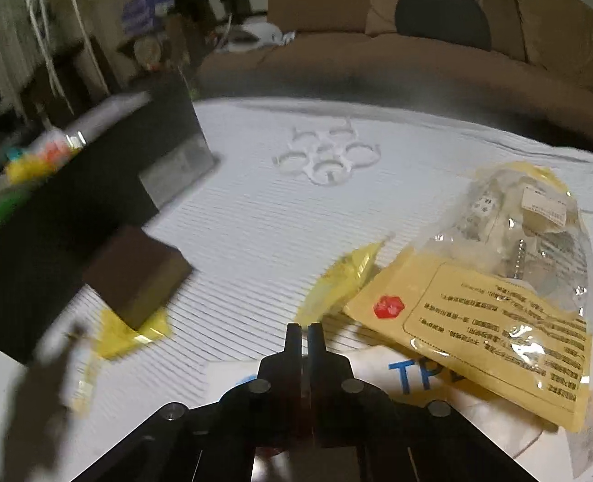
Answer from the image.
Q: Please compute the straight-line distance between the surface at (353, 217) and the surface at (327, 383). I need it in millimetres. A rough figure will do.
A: 161
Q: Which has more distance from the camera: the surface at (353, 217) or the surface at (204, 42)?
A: surface at (204, 42)
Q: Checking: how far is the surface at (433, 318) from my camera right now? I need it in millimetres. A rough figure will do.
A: 114
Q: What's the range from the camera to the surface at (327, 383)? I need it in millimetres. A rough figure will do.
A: 82
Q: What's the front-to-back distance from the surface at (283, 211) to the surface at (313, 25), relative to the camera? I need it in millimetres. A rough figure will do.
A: 825
